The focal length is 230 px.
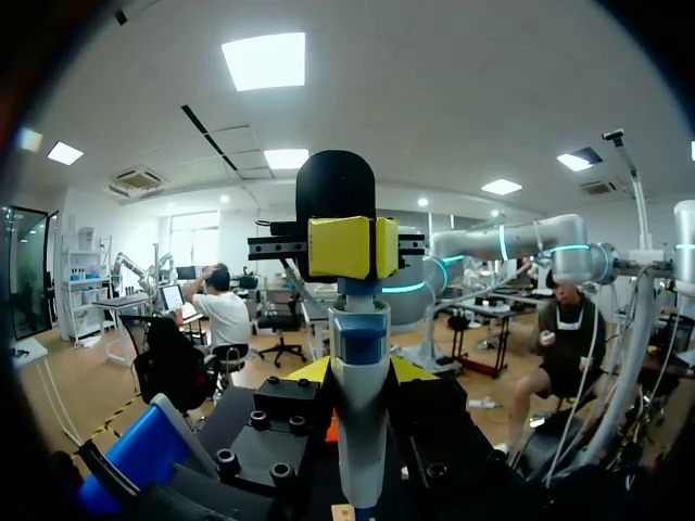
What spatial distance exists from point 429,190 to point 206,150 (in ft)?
12.29

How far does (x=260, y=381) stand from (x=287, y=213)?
3.93 m

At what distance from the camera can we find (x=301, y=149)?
8.503ft

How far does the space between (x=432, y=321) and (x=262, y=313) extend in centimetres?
278.3

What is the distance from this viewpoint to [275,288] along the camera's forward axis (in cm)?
395.7

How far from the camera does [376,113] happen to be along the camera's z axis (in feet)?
6.16

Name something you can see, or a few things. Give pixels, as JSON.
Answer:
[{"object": "grey pipette", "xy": [358, 422]}]

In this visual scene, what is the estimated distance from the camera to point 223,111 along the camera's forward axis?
4.955 feet

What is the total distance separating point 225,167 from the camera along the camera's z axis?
9.165ft

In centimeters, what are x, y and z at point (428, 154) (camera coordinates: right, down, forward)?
(94.5, -158.3, 273.0)

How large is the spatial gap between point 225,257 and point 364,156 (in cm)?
394.8

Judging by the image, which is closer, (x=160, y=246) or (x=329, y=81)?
(x=329, y=81)

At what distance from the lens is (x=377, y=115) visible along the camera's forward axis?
6.296 feet

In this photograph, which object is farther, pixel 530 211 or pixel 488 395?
pixel 530 211

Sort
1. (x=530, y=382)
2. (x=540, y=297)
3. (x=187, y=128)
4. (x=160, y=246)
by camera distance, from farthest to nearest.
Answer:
(x=160, y=246) → (x=540, y=297) → (x=187, y=128) → (x=530, y=382)

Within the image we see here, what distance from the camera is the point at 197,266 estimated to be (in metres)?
4.58

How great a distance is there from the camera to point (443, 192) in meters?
4.07

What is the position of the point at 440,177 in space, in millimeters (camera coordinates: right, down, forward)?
(1384, -1595, 3498)
